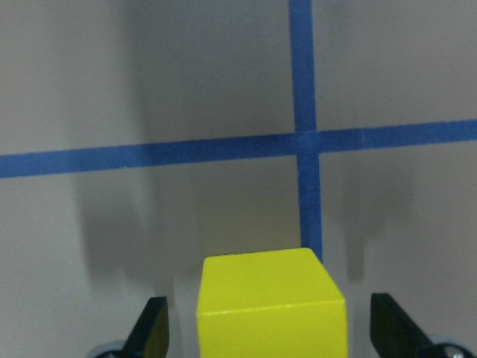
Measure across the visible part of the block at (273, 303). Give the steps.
Actual size ≈ 4.9 cm
Edge pixels: (198, 303), (344, 303)
Size in pixels = 344 - 198 = 146 px
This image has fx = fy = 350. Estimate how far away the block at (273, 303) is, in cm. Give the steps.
Distance = focal length × actual size / size in pixels = 350 × 4.9 / 146 = 11.7 cm
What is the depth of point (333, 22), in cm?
14.9
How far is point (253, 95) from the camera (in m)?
0.152
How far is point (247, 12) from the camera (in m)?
0.146
